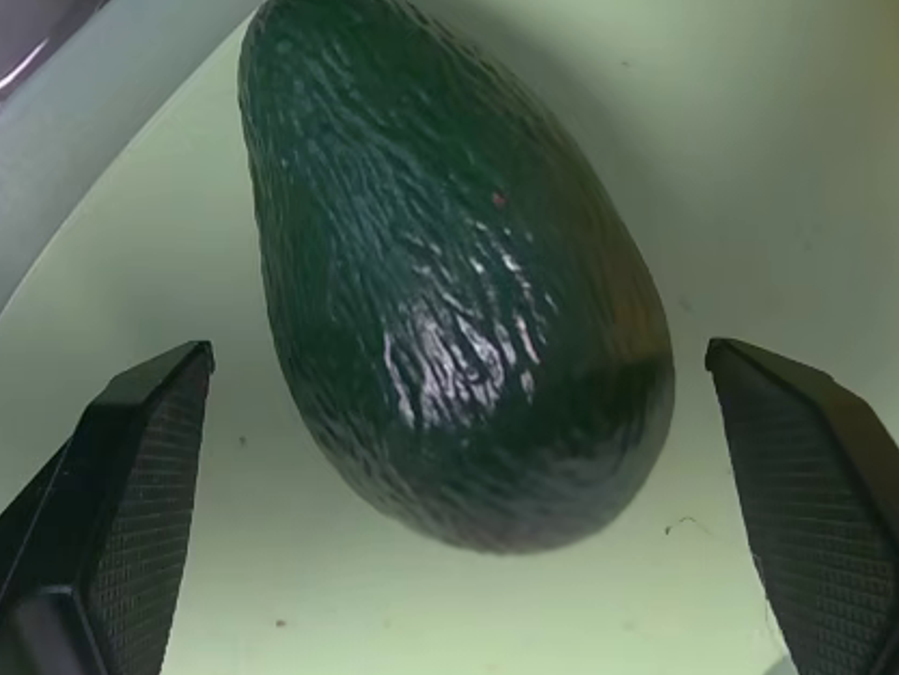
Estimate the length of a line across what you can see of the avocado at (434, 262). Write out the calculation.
Real size ≈ 5.6 cm
Opposite edges: (274, 343), (598, 181)
Size in the image = sqrt((598 - 274)^2 + (343 - 181)^2) = 362 px
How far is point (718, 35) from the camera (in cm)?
16.1
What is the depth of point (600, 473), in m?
0.127
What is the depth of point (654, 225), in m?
0.170
